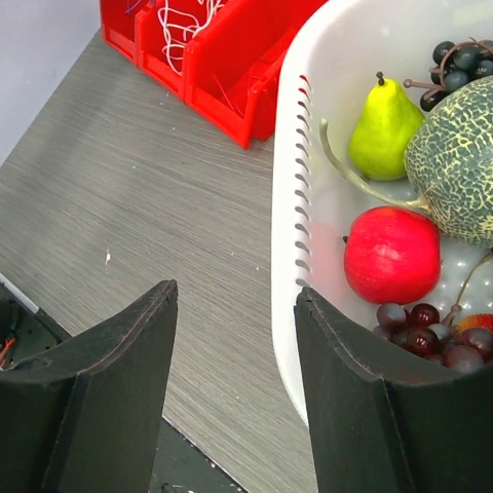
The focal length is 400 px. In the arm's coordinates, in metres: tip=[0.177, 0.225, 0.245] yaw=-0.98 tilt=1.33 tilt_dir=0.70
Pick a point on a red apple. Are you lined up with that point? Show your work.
Red apple: at (391, 262)
Where the gripper would land if lowered straight down: (346, 372)
Gap right in the picture ≈ 0.051 m
Gap up in the picture ≈ 0.062 m
Picture right, in the arm's axes = (cos(yaw), sin(yaw)) = (cos(-0.98), sin(-0.98)) = (0.557, -0.830)
Picture up, in the arm's axes = (-sin(yaw), cos(yaw)) = (0.830, 0.557)
Move = gap right · picture right + gap up · picture up = 0.051 · (0.557, -0.830) + 0.062 · (0.830, 0.557) = (0.080, -0.008) m
Target = tip + move = (0.177, 0.225) + (0.080, -0.008) = (0.257, 0.217) m
Distance to move = √(0.080² + (-0.008)²) = 0.080 m
Lined up (within 0.02 m)? 0.080 ≥ 0.02, so no
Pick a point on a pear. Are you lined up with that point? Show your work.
Pear: at (389, 120)
Where the gripper would land if lowered straight down: (346, 372)
Gap right in the picture ≈ 0.066 m
Gap up in the picture ≈ 0.180 m
Picture right, in the arm's axes = (cos(yaw), sin(yaw)) = (cos(-0.98), sin(-0.98)) = (0.557, -0.830)
Picture up, in the arm's axes = (-sin(yaw), cos(yaw)) = (0.830, 0.557)
Move = gap right · picture right + gap up · picture up = 0.066 · (0.557, -0.830) + 0.180 · (0.830, 0.557) = (0.186, 0.045) m
Target = tip + move = (0.177, 0.225) + (0.186, 0.045) = (0.363, 0.270) m
Distance to move = √(0.186² + 0.045²) = 0.191 m
Lined up (within 0.02 m)? 0.191 ≥ 0.02, so no
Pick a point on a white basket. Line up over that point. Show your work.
White basket: at (355, 38)
Where the gripper would land if lowered straight down: (346, 372)
Gap right in the picture ≈ 0.053 m
Gap up in the picture ≈ 0.229 m
Picture right, in the arm's axes = (cos(yaw), sin(yaw)) = (cos(-0.98), sin(-0.98)) = (0.557, -0.830)
Picture up, in the arm's axes = (-sin(yaw), cos(yaw)) = (0.830, 0.557)
Move = gap right · picture right + gap up · picture up = 0.053 · (0.557, -0.830) + 0.229 · (0.830, 0.557) = (0.220, 0.084) m
Target = tip + move = (0.177, 0.225) + (0.220, 0.084) = (0.397, 0.309) m
Distance to move = √(0.220² + 0.084²) = 0.235 m
Already lined up (within 0.02 m)? 0.235 ≥ 0.02, so no
